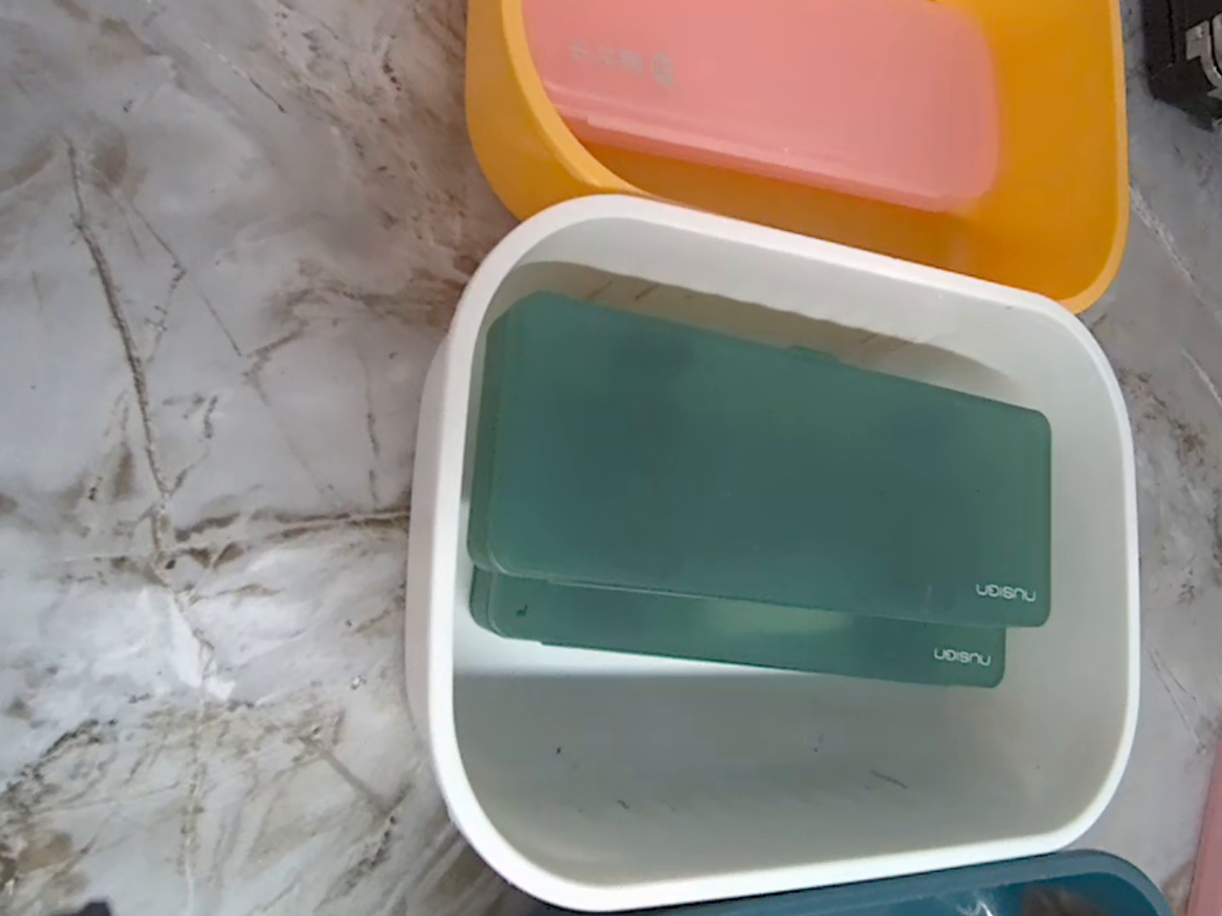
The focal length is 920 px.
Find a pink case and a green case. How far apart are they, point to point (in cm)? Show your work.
Pink case: at (725, 52), depth: about 31.0 cm
Green case: at (688, 462), depth: about 24.8 cm
Difference across the image: about 12.9 cm
Depth difference = 31.0 - 24.8 = 6.2 cm
Total distance = sqrt(difference across the image^2 + depth difference^2) = sqrt(12.9^2 + 6.2^2) = 14.3 cm
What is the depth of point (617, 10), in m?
0.293
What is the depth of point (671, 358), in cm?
24.9
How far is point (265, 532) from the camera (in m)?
0.253
